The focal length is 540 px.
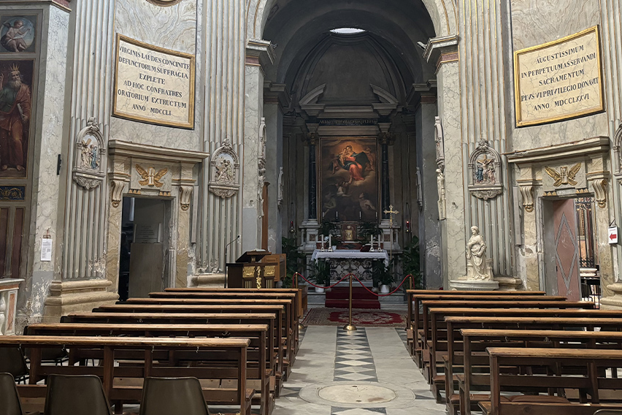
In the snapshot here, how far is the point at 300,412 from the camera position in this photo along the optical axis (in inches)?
210

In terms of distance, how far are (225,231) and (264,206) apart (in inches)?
178

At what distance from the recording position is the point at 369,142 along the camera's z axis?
68.2 ft

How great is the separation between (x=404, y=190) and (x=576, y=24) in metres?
10.4

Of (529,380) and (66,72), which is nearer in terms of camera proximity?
(529,380)

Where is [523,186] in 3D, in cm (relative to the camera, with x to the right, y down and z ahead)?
(453, -45, 1140)

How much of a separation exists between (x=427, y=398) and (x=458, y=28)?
9.34 meters

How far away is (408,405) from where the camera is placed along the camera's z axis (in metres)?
5.52

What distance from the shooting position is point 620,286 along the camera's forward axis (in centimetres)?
913

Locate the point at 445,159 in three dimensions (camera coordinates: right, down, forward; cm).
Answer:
(311, -111, 1237)

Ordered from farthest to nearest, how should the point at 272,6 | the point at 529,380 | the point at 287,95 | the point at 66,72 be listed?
the point at 287,95, the point at 272,6, the point at 66,72, the point at 529,380

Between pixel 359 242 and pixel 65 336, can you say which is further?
pixel 359 242

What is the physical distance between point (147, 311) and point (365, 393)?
100 inches

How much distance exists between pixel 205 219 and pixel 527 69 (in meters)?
7.57

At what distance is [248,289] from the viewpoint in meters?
8.59

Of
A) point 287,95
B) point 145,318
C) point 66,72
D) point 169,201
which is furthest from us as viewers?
point 287,95

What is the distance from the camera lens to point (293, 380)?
663cm

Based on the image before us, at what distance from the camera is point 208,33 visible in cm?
1211

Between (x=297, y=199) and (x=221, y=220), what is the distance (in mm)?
9023

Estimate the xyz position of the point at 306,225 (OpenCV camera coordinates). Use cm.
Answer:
(-17, 66, 2021)

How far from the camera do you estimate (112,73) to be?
10.4m

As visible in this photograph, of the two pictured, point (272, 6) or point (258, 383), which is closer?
point (258, 383)

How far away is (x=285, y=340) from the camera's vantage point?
6893 millimetres
